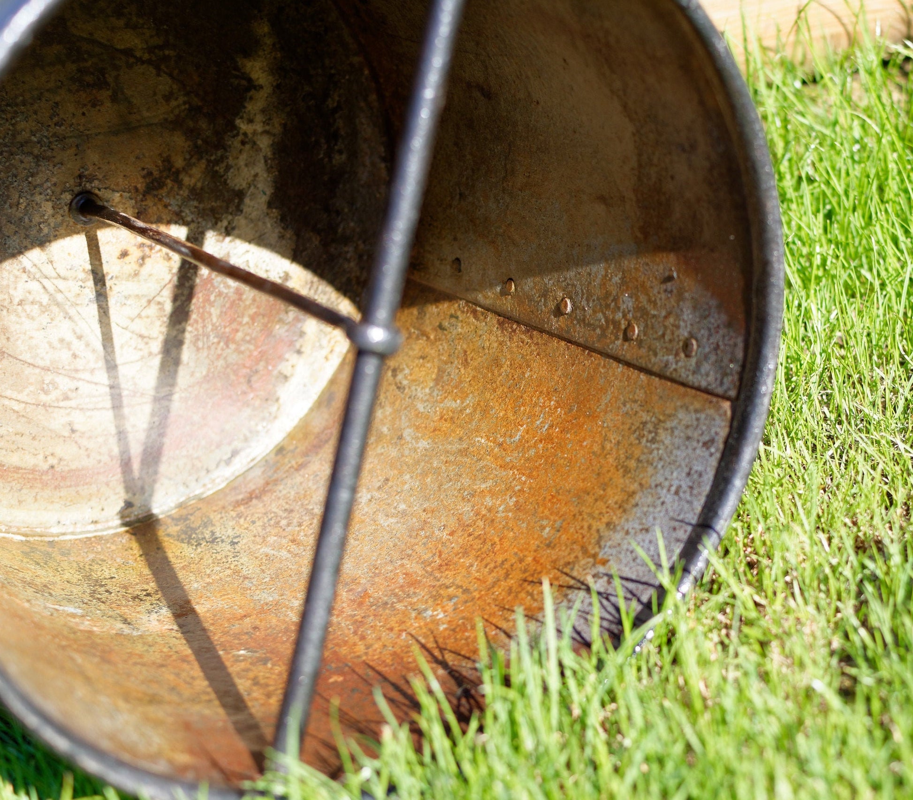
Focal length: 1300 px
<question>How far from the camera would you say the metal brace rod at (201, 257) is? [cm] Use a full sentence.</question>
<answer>The z-distance from the camera to the metal brace rod at (201, 257) is 65.1 centimeters.</answer>
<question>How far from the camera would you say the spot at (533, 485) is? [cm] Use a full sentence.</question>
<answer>The z-distance from the camera to the spot at (533, 485) is 65.4 centimeters.</answer>
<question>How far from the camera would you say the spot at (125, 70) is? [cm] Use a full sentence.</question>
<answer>The z-distance from the camera to the spot at (125, 70) is 69.0 centimeters.</answer>
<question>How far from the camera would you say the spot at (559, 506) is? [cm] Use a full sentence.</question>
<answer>The z-distance from the camera to the spot at (559, 506) is 63.3 centimeters.</answer>
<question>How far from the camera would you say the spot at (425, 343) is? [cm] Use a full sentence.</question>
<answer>The z-distance from the camera to the spot at (425, 343) is 73.9 centimeters.</answer>
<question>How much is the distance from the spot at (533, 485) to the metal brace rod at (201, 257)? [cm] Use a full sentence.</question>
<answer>The segment joining the spot at (533, 485) and the metal brace rod at (201, 257) has a length of 20.2 centimeters.</answer>
